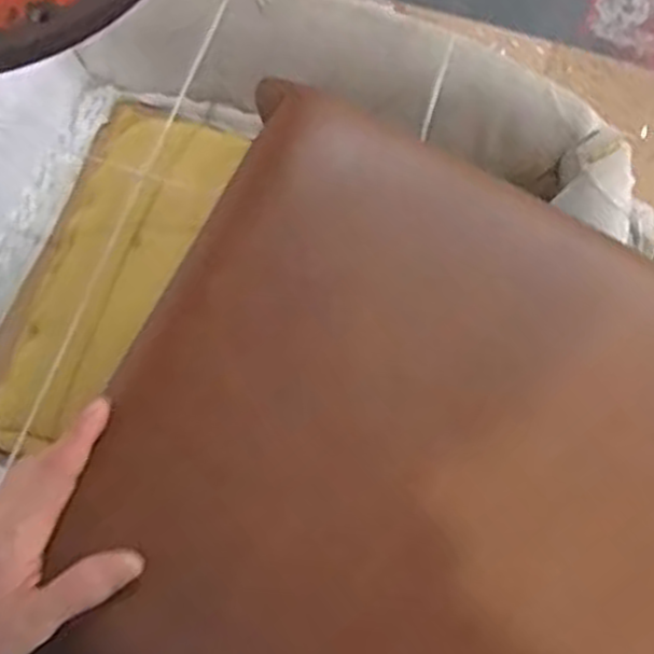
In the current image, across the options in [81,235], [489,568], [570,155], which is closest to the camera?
[489,568]

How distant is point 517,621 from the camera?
494mm

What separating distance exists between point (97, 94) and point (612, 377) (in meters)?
0.493

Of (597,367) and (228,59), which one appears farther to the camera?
(228,59)

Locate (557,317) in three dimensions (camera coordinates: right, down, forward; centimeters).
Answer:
(15.0, -0.6, 54.5)

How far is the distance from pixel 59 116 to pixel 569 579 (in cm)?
54.2

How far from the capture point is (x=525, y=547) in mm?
505

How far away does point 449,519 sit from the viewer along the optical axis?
20.29 inches

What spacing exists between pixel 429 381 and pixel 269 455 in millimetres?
107

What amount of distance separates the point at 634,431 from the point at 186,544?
0.914ft

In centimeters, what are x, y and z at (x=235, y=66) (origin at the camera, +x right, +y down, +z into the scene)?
(-7.3, -21.3, 72.4)

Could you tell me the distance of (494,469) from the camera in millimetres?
518

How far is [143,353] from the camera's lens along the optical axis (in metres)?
0.551

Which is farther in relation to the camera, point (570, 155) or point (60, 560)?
point (570, 155)

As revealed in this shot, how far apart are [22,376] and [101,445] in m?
0.187

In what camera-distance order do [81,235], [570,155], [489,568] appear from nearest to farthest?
[489,568] → [570,155] → [81,235]

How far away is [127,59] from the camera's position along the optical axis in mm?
747

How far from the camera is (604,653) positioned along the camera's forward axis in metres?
0.479

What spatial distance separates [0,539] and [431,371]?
0.868 feet

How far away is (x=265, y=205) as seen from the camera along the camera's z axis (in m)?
0.567

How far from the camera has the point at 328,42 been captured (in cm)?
69.6

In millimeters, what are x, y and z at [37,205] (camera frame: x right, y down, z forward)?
(-236, -100, 745)
